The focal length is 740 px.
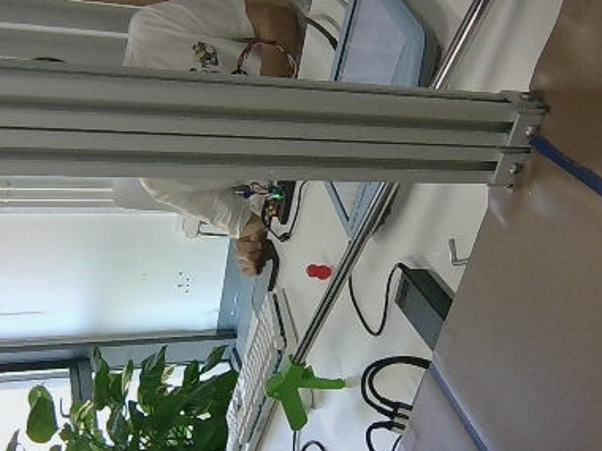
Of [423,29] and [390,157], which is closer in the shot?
[390,157]

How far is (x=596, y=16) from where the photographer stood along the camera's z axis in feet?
1.586

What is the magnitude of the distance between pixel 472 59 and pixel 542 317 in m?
0.318

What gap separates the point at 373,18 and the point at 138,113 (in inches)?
20.40

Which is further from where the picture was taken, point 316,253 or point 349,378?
point 316,253

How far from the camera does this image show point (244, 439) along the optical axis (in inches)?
57.35

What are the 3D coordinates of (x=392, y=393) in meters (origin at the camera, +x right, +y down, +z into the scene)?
(0.110, 0.202, 0.876)

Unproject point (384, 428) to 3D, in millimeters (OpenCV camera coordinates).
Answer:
(99, 240, 860)

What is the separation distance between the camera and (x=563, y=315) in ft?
1.676

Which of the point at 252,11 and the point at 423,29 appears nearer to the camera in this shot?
the point at 423,29

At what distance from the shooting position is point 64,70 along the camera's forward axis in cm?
41.9

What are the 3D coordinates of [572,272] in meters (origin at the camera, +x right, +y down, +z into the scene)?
(0.186, 0.033, 0.502)

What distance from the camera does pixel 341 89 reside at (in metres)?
0.479

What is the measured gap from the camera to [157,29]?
150.3 cm

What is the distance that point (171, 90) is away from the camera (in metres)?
0.435

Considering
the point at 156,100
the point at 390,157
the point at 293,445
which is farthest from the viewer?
the point at 293,445

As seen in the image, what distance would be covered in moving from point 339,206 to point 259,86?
54.8cm

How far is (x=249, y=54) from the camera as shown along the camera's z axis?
56.69 inches

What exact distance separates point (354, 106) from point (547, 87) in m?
0.149

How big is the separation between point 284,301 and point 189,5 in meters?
0.661

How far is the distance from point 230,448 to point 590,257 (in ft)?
4.047

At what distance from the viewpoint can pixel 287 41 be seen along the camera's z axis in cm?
151.4

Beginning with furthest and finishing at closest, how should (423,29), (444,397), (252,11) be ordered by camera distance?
1. (252,11)
2. (423,29)
3. (444,397)
